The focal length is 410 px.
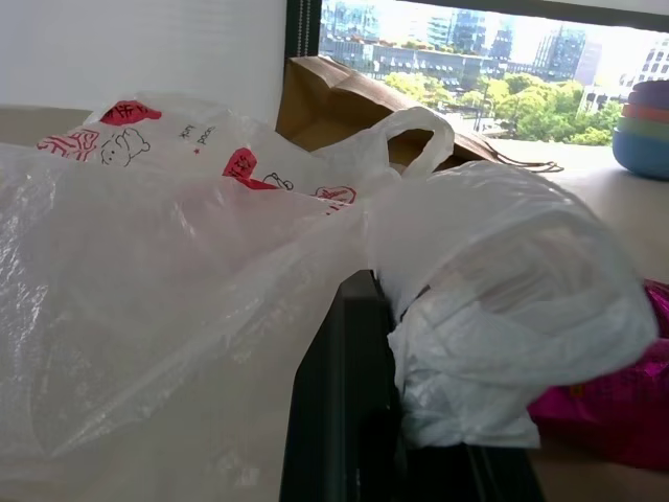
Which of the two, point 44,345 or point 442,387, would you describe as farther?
point 44,345

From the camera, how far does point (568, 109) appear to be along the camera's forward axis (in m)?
0.857

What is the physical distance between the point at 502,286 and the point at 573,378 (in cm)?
1.7

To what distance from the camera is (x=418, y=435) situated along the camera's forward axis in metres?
0.060

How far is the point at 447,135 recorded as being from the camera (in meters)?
0.213

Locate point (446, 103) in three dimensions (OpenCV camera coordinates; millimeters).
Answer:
(235, -316, 863)

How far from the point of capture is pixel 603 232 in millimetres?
68

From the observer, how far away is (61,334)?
0.371 feet

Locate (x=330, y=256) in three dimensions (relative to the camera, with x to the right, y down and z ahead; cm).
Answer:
(-0.1, 0.1, 10.8)

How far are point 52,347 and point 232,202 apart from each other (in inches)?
2.71

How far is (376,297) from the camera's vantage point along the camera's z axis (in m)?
0.075

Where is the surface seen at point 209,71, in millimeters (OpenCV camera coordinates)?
(-205, -297, 669)

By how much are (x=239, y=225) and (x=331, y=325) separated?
74mm

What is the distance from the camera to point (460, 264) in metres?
0.065

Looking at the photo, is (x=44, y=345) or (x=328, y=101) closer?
(x=44, y=345)

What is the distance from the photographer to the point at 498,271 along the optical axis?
0.063m

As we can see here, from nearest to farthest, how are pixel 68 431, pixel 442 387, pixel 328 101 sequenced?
1. pixel 442 387
2. pixel 68 431
3. pixel 328 101

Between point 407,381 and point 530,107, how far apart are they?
3.134 feet

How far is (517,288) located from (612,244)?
2.0cm

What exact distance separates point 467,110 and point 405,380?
0.911m

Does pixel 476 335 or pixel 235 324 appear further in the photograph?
pixel 235 324

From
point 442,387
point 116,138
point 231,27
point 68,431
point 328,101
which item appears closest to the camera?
point 442,387

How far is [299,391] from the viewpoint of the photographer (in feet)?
0.225
